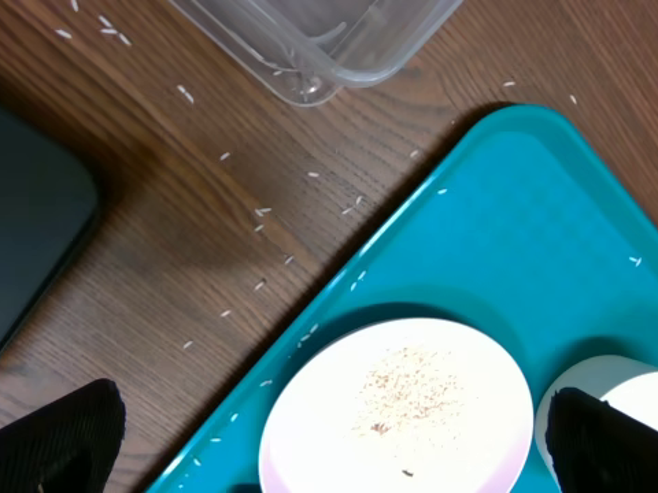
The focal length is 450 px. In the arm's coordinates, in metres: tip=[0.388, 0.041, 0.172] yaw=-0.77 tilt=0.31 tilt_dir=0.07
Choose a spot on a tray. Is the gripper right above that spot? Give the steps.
Tray: pixel (520, 251)
Where the gripper would land: (272, 239)
Error right in the image ≈ 0.162 m
Error up in the image ≈ -0.012 m
Image right, in the arm's axes = (cos(yaw), sin(yaw)) = (cos(-0.77), sin(-0.77)) = (0.718, -0.696)
Image up, in the arm's axes = (-sin(yaw), cos(yaw)) = (0.696, 0.718)
Move = error right · image right + error up · image up = 0.162 · (0.718, -0.696) + (-0.012) · (0.696, 0.718) = (0.108, -0.121) m
Goal = tip + move = (0.388, 0.041) + (0.108, -0.121) = (0.496, -0.080) m
Distance to move = √(0.108² + (-0.121)²) = 0.162 m
Lined up (within 0.02 m)? 0.162 ≥ 0.02, so no
